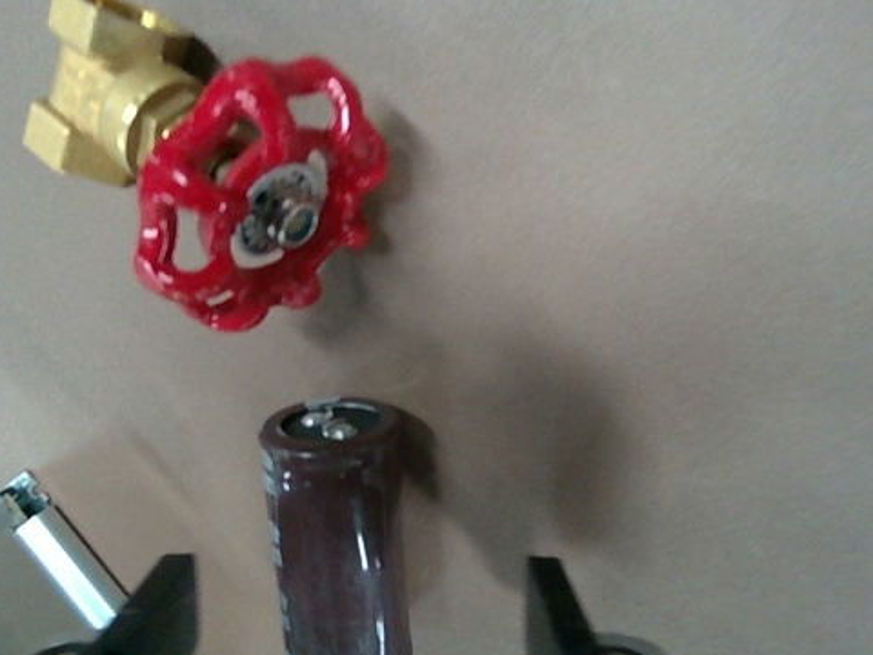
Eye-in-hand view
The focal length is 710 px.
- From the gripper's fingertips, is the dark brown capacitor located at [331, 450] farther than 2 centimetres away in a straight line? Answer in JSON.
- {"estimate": true}
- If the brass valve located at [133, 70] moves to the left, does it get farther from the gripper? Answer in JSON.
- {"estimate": true}
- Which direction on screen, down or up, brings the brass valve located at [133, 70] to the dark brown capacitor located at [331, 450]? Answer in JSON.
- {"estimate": "down"}
